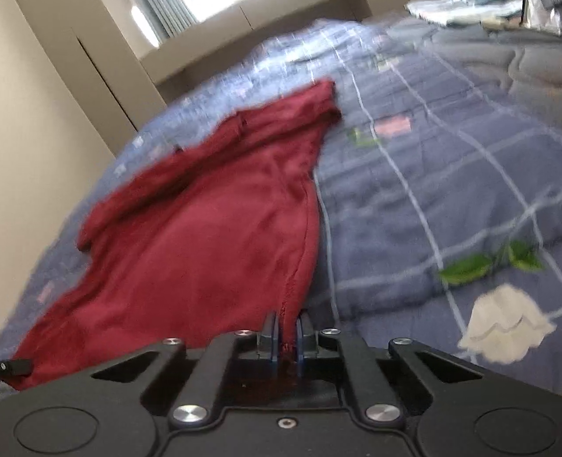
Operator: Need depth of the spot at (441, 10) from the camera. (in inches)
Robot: 31.6
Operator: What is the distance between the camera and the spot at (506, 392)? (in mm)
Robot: 53
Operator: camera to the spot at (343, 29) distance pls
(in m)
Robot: 0.924
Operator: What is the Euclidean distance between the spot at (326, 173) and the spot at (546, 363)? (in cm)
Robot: 24.4
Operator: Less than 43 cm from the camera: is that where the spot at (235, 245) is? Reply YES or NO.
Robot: YES
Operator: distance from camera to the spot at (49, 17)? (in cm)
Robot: 142.7
